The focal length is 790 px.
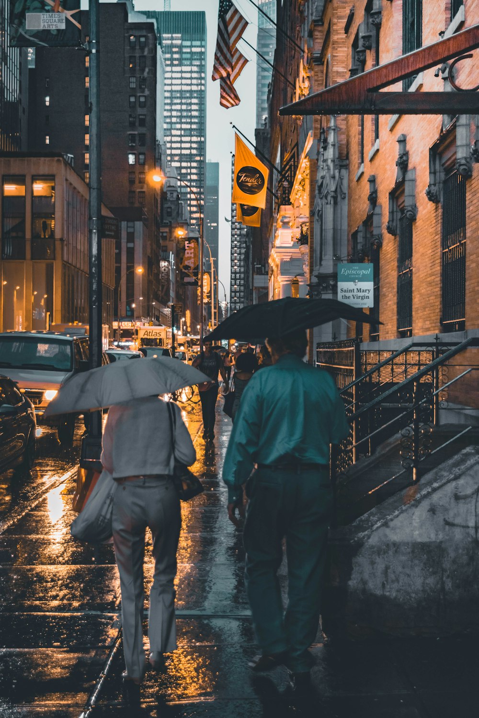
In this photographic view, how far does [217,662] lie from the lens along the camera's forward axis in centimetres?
494

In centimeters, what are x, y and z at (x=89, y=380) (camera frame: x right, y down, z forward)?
(-89, 13, 471)

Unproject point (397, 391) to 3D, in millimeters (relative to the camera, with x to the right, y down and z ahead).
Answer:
(1342, 279, 6742)

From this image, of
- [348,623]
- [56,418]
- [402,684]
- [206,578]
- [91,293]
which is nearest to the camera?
[402,684]

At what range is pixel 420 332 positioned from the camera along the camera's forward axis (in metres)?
13.5

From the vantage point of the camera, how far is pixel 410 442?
6.53m

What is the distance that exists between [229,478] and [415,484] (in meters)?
1.79

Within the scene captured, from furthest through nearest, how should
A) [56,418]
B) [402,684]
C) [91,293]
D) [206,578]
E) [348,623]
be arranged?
[56,418]
[91,293]
[206,578]
[348,623]
[402,684]

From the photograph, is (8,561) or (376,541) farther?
(8,561)

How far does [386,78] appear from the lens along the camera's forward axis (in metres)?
6.60

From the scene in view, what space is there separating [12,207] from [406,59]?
6526 centimetres

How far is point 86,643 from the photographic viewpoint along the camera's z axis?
523 centimetres

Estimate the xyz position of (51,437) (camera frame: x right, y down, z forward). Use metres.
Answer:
(-4.26, 1.77, 17.91)

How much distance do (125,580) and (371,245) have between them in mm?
14338

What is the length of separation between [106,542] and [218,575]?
6.75ft

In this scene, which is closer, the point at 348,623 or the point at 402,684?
the point at 402,684

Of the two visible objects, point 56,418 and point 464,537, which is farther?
point 56,418

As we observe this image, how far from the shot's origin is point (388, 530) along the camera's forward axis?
557 centimetres

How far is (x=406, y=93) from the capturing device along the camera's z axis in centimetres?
670

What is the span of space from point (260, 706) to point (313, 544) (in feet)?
3.06

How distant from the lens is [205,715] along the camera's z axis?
165 inches

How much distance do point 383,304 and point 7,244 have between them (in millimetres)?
55433

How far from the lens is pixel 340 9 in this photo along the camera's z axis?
22.9 m
